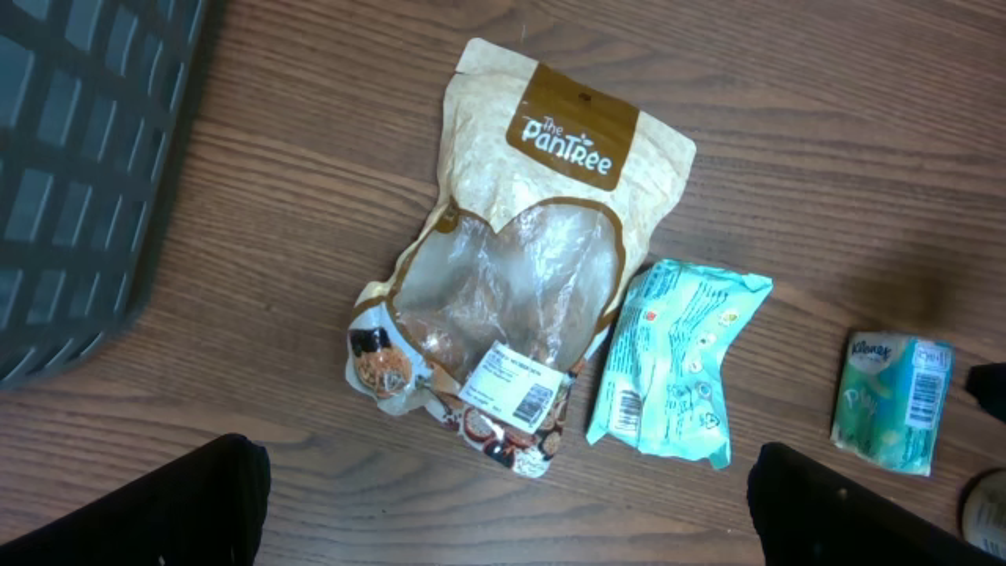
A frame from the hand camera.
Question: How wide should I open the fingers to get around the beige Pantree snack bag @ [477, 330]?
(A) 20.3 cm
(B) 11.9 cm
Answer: (B) 11.9 cm

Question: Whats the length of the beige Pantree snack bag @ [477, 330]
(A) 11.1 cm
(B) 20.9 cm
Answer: (B) 20.9 cm

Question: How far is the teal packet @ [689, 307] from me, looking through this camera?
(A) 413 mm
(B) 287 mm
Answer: (B) 287 mm

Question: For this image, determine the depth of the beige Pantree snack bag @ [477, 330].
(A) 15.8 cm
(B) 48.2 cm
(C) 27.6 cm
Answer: (C) 27.6 cm

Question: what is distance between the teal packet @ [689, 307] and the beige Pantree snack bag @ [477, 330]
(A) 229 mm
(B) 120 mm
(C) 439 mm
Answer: (B) 120 mm

